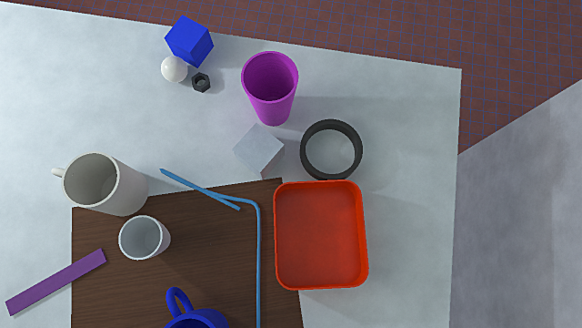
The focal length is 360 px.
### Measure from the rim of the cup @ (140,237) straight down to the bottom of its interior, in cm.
5.6

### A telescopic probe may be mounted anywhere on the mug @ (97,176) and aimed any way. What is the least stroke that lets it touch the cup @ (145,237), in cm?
2.6

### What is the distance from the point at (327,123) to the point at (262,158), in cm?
11.5

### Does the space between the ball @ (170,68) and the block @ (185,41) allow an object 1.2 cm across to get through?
no

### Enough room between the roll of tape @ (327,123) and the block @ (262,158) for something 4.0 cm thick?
no

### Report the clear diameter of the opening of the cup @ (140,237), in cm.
5.0

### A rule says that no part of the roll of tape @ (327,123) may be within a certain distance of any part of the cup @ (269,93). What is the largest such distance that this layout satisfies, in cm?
3.6

